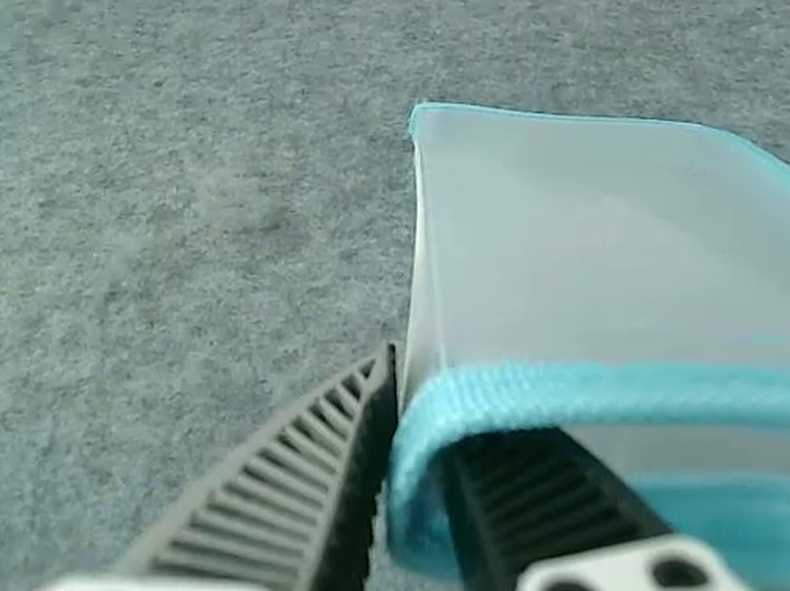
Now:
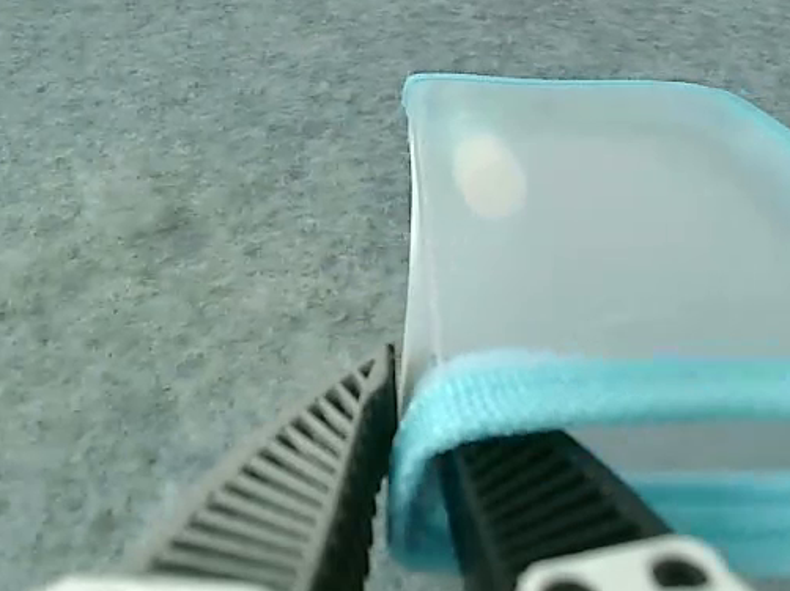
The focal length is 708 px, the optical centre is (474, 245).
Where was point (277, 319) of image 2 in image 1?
[370, 324]
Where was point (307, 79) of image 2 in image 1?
[408, 94]
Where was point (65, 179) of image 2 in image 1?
[177, 171]
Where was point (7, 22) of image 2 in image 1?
[129, 17]
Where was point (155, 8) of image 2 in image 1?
[267, 15]
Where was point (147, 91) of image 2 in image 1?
[256, 94]
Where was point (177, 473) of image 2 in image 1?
hidden
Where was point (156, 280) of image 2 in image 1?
[257, 275]
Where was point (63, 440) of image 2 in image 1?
[165, 420]
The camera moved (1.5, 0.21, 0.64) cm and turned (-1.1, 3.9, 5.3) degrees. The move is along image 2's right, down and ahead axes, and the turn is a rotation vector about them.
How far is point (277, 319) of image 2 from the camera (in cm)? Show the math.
Same point in image 1: (370, 324)
Lens distortion: small
Corrected for the turn = (370, 324) rotated by (1.1, -3.9, -5.3) degrees = (328, 323)
Shift in x = 328 - 277 = 51 px
Pixels from centre = 328 - 474 = -146 px
Depth = (focal length · move right - pixels from centre · move ahead) / shift = (708 · 1.5 - (-146) · 0.64) / 51 = (1062 - (-93.44)) / 51 = 1155.44 / 51 = 22.7 cm
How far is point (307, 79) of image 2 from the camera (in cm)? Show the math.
Same point in image 1: (408, 94)
Lens distortion: small
Corrected for the turn = (408, 94) rotated by (1.1, -3.9, -5.3) degrees = (344, 87)
Shift in x = 344 - 307 = 37 px
Pixels from centre = 344 - 474 = -130 px
Depth = (focal length · move right - pixels from centre · move ahead) / shift = (708 · 1.5 - (-130) · 0.64) / 37 = (1062 - (-83.2)) / 37 = 1145.2 / 37 = 31.0 cm
